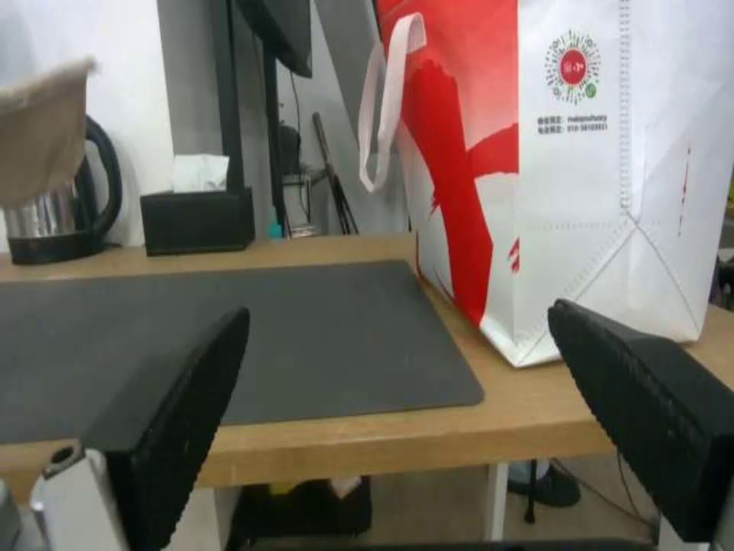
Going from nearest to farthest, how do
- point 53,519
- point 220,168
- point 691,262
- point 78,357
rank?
point 53,519 → point 691,262 → point 78,357 → point 220,168

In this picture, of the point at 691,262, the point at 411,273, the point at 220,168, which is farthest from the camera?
the point at 220,168

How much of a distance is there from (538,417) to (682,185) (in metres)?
0.176

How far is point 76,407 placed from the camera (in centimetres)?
27.6

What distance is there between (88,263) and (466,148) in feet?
2.340

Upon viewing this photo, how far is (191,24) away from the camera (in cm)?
85.2

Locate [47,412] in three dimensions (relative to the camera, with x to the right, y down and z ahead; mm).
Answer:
(-236, 75, 271)

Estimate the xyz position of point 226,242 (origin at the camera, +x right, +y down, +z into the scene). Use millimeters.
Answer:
(-278, -50, 729)

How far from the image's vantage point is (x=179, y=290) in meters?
0.525

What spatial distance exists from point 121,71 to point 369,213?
2099mm

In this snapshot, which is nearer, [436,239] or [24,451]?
[24,451]

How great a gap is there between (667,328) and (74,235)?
2.991 ft

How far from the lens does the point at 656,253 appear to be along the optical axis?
11.25 inches

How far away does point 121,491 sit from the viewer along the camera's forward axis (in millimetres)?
65

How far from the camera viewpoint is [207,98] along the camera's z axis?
0.936 m

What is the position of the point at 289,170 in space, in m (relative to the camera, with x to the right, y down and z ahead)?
(-0.389, -0.386, 1.818)

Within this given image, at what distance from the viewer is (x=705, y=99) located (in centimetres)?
27.0

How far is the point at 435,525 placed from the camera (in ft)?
3.764

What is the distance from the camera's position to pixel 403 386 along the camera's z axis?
281 mm

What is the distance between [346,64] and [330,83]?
3.292 feet

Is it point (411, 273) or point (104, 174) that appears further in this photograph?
point (104, 174)

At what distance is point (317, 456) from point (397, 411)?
0.058 m

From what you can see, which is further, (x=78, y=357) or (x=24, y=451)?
(x=78, y=357)
